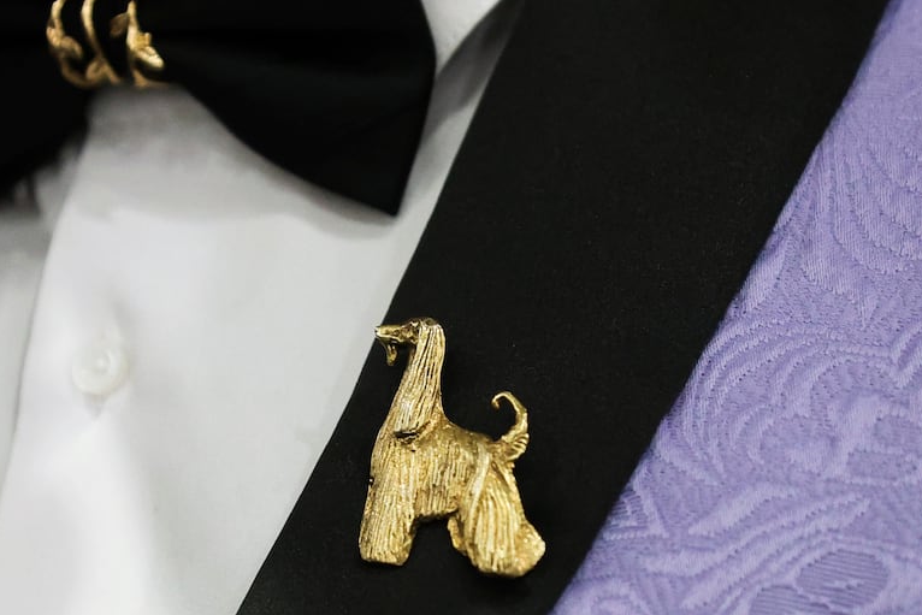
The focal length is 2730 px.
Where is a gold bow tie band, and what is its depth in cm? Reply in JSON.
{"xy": [90, 45], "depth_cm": 55.8}
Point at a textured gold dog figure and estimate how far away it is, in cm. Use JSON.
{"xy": [444, 471], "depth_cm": 48.6}
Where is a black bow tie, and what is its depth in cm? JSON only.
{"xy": [183, 22], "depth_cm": 54.5}
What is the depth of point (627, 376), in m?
0.491
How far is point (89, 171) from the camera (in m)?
0.565
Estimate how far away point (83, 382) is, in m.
0.538
